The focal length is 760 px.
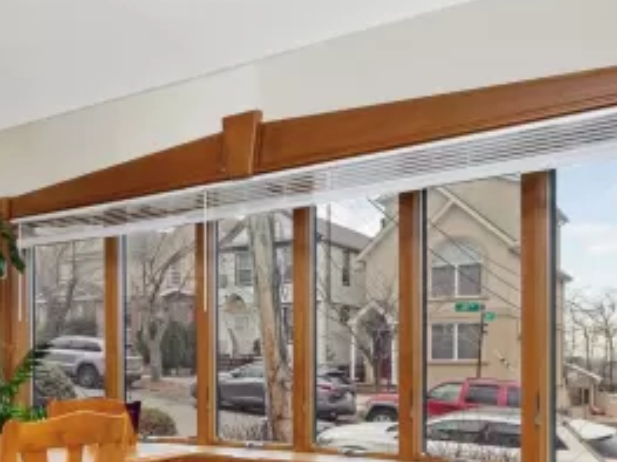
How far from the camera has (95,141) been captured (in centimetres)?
463

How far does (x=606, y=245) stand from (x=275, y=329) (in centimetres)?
159

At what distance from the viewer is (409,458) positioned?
371 centimetres

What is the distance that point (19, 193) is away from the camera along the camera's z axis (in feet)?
16.0

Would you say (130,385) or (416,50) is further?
(130,385)

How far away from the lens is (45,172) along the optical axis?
4.80 metres

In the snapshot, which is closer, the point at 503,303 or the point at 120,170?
the point at 503,303

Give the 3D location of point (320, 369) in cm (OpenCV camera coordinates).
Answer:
(5, 73, 400)

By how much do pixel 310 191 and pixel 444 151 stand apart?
0.66 meters

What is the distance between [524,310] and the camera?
11.5ft

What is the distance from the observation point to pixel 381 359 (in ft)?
12.7

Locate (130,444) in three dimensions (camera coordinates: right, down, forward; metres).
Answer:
(-0.61, 0.72, 2.48)

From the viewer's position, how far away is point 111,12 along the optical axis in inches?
142

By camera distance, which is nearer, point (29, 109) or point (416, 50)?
point (416, 50)

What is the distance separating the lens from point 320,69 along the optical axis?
13.0 ft

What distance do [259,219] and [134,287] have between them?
96 cm

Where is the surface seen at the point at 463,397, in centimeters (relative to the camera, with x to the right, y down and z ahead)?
(69, 78, 364)

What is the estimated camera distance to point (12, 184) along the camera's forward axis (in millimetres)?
4923

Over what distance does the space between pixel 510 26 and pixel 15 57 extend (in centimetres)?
239

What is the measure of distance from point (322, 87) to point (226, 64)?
1.85 ft

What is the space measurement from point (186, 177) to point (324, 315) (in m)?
1.06
